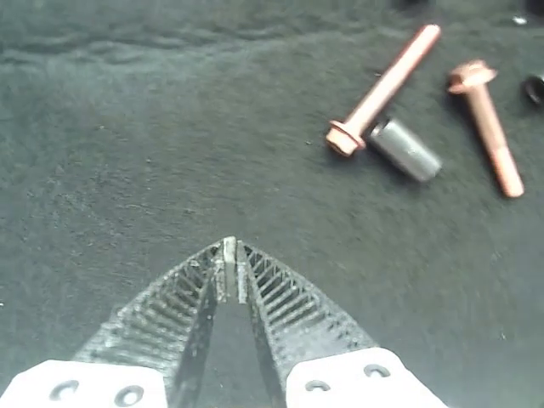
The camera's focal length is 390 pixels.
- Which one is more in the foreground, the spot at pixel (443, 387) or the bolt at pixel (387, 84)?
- I'd say the bolt at pixel (387, 84).
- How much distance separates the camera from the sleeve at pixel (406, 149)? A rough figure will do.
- That's 7 inches.
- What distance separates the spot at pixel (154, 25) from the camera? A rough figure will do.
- Maybe 7 inches.
